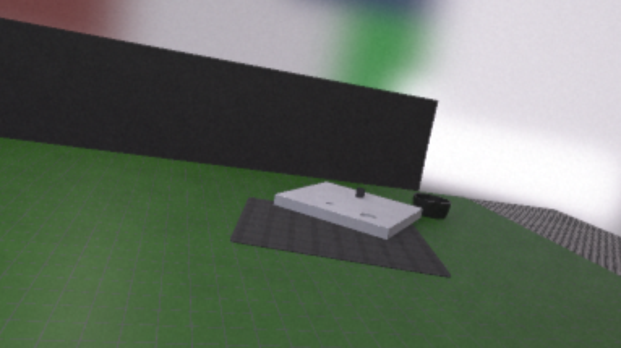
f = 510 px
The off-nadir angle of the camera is 79 degrees.
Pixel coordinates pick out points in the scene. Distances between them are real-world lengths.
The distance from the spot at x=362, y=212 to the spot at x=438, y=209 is 0.197 m.
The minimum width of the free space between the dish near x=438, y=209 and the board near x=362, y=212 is 0.019 m.
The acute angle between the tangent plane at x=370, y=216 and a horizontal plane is 3 degrees.
